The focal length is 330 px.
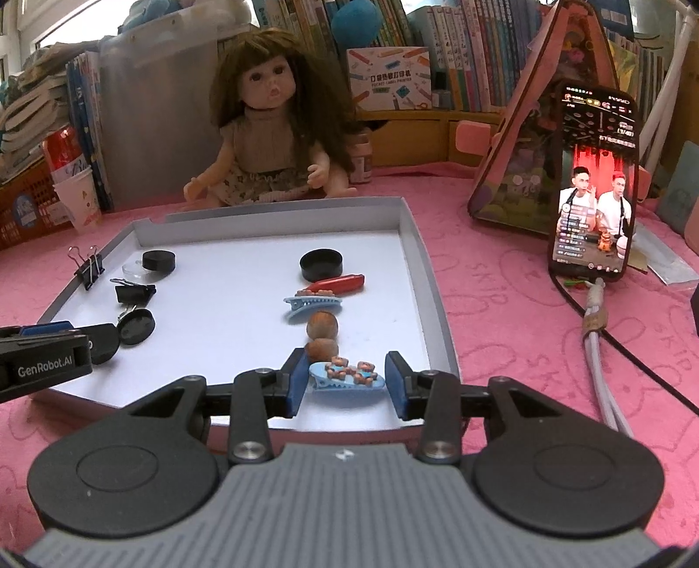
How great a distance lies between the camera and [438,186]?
0.408 meters

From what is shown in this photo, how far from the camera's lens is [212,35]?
13.81 inches

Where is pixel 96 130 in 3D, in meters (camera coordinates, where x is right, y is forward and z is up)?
(-0.421, 0.385, 0.249)

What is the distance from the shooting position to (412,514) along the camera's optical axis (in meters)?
0.040

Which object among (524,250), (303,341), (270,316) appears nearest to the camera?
(303,341)

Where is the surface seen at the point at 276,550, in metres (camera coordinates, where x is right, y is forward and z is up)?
(-0.010, 0.033, -0.038)

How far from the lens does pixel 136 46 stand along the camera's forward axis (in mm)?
338

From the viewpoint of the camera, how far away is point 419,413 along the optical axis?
9.6 centimetres

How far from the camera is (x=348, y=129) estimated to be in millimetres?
381

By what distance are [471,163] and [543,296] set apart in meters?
0.284

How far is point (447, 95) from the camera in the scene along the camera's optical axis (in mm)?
410

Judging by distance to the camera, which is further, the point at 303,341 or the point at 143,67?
the point at 143,67

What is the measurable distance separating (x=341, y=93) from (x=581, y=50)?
0.942 ft

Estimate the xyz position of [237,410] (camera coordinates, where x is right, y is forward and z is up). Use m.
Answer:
(-0.026, 0.071, -0.032)

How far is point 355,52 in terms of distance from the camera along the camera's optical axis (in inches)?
14.72

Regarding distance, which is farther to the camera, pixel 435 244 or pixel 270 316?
pixel 435 244

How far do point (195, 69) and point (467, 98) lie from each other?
0.414 m

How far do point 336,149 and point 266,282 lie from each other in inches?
8.07

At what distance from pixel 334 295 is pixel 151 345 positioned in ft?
0.461

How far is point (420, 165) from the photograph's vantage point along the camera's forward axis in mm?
445

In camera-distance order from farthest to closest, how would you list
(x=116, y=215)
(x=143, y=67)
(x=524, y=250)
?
(x=116, y=215) → (x=143, y=67) → (x=524, y=250)

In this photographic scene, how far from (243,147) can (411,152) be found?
0.236m

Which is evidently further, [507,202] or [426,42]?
[426,42]
